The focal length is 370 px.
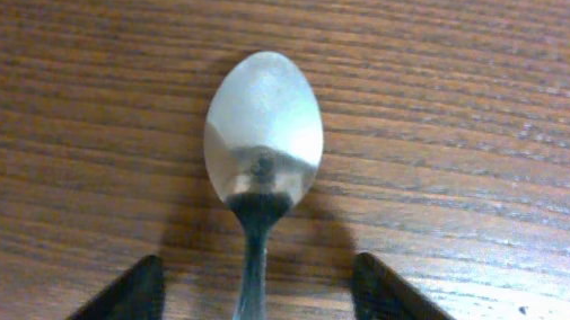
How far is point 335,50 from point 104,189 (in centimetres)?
7.2

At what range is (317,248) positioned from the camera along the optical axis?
0.329 feet

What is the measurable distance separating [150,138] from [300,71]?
1.70 inches

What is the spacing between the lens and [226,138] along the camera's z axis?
0.288 ft

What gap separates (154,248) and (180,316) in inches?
0.80

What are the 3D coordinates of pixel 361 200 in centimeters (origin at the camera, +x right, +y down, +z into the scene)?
(2.0, 1.1, 9.9)

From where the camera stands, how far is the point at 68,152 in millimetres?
94

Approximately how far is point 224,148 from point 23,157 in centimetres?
5.6

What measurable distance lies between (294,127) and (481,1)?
5.8 centimetres

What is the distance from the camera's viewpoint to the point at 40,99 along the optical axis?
3.64 inches

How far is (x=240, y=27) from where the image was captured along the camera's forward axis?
0.092 meters

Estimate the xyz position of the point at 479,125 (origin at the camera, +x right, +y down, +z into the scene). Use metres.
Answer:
(0.050, -0.009, 0.098)

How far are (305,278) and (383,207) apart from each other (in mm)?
28

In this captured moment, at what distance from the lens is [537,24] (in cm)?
9.6

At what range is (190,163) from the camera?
3.79 inches

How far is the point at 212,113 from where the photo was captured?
0.090 meters

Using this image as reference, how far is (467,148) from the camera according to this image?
0.099 meters

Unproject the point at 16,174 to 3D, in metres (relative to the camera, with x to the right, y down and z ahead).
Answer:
(-0.073, 0.004, 0.094)
